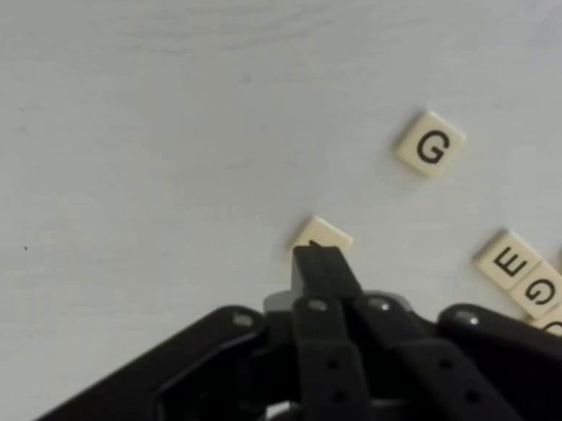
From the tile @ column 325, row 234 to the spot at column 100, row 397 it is 12.4 centimetres.
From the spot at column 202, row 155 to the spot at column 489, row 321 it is 10.8 centimetres.
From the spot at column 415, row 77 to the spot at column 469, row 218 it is 5.8 centimetres.
